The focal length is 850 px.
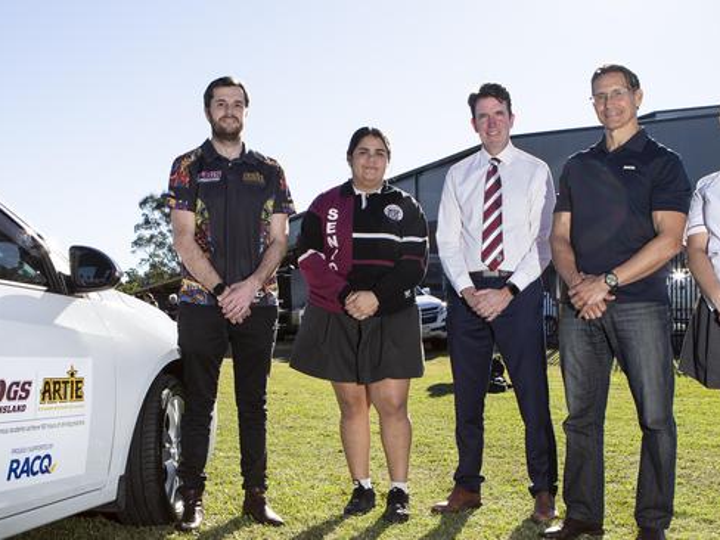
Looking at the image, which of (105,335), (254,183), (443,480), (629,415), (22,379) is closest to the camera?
(22,379)

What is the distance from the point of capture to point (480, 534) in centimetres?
388

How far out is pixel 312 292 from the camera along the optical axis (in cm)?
438

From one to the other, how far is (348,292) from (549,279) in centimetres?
1928

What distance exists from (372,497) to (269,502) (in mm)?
603

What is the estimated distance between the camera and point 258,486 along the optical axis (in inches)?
166

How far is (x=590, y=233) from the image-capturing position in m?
3.72

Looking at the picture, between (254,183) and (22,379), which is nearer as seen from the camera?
(22,379)

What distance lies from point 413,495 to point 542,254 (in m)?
1.54

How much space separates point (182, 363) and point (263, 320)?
0.48 metres

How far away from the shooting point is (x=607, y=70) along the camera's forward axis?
12.1 feet

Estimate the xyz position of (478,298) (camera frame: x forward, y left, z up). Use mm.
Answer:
(4137, -580, -141)

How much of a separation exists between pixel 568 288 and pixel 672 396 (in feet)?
2.09

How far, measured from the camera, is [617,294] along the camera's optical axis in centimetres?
364

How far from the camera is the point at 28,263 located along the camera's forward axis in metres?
3.29

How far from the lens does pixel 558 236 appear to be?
3884 millimetres

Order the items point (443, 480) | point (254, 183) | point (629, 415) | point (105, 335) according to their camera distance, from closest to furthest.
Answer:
point (105, 335) < point (254, 183) < point (443, 480) < point (629, 415)

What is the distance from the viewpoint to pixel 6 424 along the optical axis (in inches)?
114

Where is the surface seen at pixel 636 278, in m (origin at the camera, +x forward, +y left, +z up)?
(3.55, -1.17, -0.03)

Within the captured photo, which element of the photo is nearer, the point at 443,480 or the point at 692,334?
the point at 692,334

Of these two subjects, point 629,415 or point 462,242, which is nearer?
point 462,242

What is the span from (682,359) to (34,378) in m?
2.52

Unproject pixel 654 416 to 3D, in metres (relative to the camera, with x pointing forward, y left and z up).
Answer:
(3.54, -1.24, -0.62)
